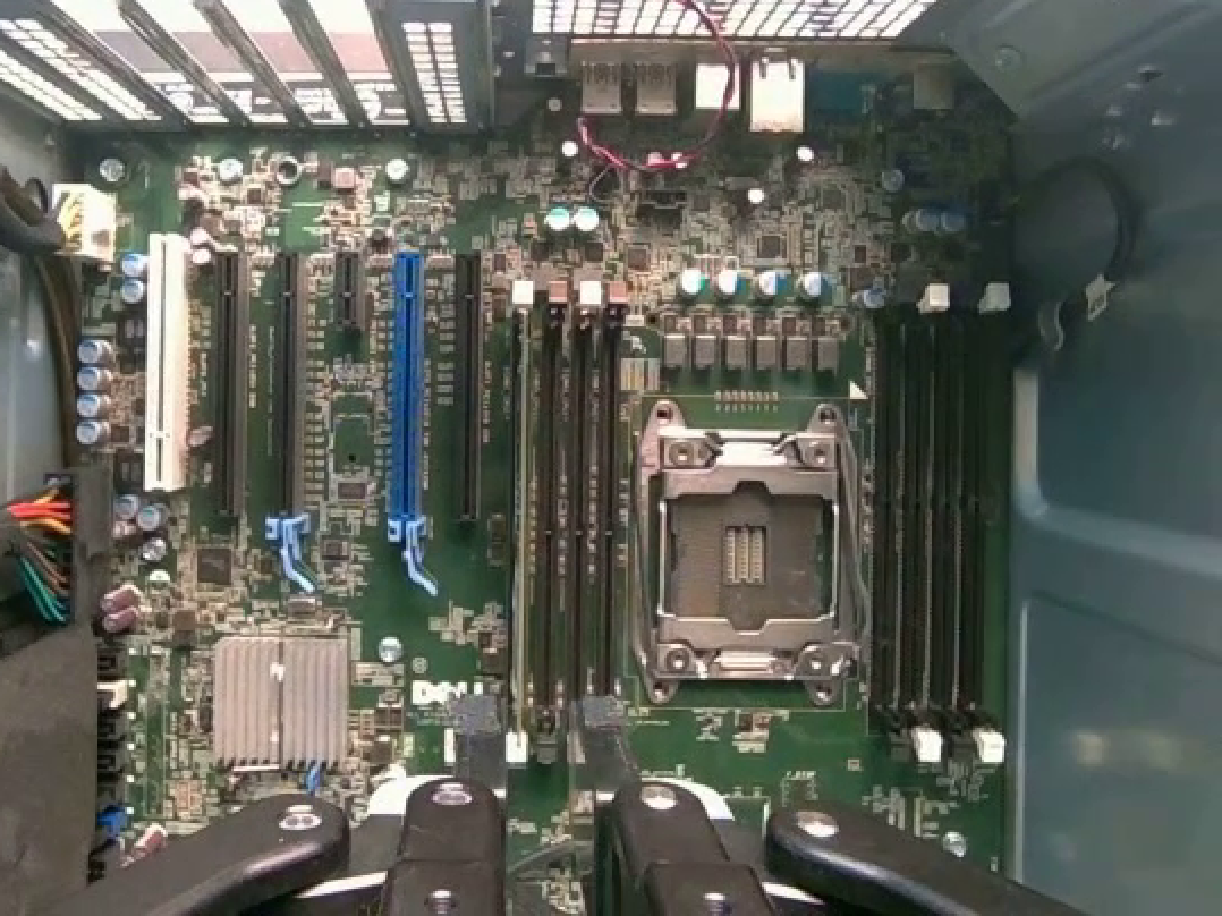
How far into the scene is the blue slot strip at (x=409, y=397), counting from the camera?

~304 mm

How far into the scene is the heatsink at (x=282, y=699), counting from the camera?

~303 mm

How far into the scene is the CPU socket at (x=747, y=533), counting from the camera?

~306 mm

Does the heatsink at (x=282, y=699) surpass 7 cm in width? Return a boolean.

false

